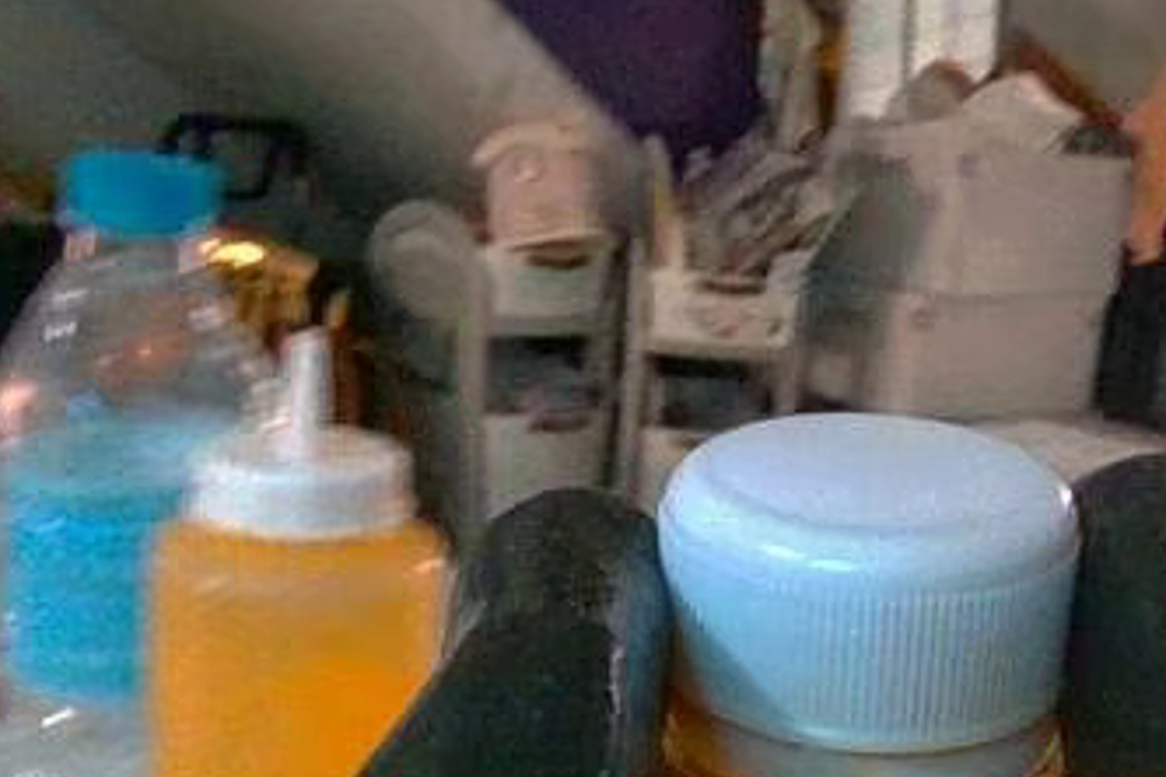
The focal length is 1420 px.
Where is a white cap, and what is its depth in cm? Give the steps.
Location: (306, 481)
Endpoints: (262, 428), (396, 523)
Apparent size = √((396 − 262)² + (523 − 428)²) = 164 px
Real size ≈ 3.2 cm
Distance from the camera = focal length × real size / apparent size = 1420 × 3.2 / 164 = 27.7 cm
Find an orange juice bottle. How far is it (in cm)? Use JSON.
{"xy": [299, 575], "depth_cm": 26.0}
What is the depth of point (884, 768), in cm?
8.6
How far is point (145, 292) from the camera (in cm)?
33.0
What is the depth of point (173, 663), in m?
0.266
